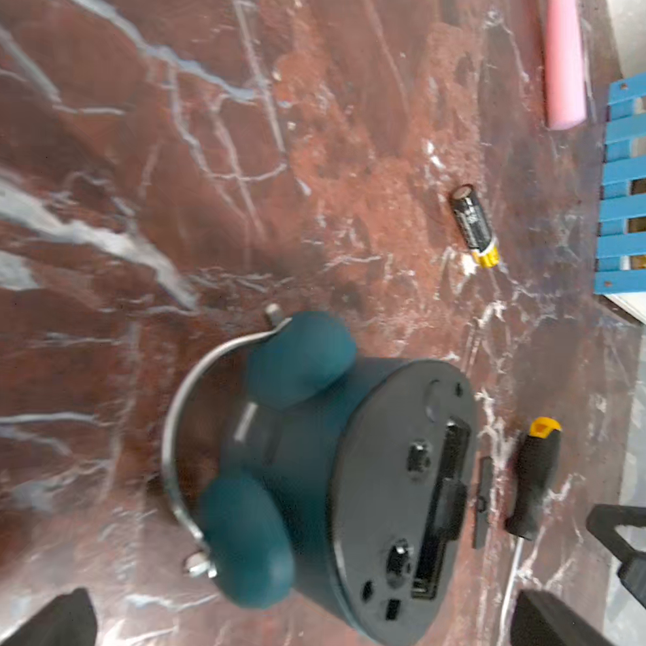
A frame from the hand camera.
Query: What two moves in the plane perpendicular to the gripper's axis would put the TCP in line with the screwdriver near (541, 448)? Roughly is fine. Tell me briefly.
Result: Shift 180 mm right and 112 mm down.
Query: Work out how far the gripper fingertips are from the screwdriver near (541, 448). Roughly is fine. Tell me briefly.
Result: Distance from the fingertips to the screwdriver near (541, 448): 295 mm.
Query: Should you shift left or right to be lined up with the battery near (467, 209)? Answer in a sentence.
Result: From the hand's current position, the battery near (467, 209) is to the right.
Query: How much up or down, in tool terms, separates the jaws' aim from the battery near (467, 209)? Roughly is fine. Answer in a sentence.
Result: In the eye-in-hand camera, the up/down gap between the gripper's aim and the battery near (467, 209) is 51 mm up.
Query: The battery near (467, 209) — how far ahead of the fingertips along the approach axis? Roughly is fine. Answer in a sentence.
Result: To be level with the battery near (467, 209), the gripper must still advance 190 mm.
